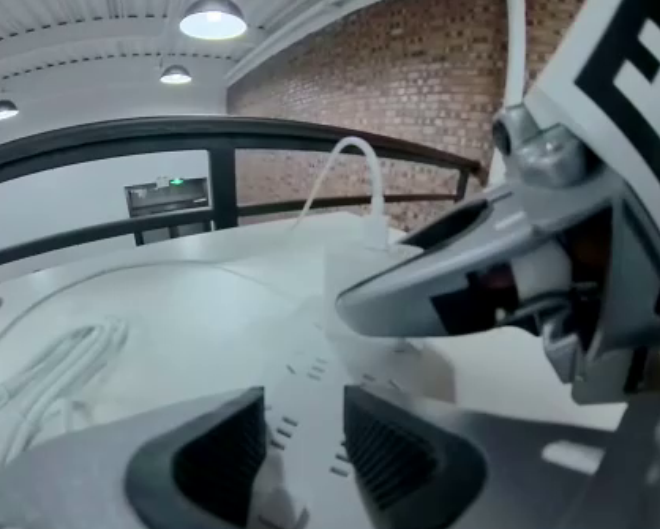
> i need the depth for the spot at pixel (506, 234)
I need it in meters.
0.072 m
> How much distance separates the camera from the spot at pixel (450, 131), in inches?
61.4 in
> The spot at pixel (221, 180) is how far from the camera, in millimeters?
528 mm
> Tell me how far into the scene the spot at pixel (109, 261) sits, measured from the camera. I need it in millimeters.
261 mm
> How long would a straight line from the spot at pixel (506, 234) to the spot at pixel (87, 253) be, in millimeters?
4927 mm
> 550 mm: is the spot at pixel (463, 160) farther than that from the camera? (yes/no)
yes
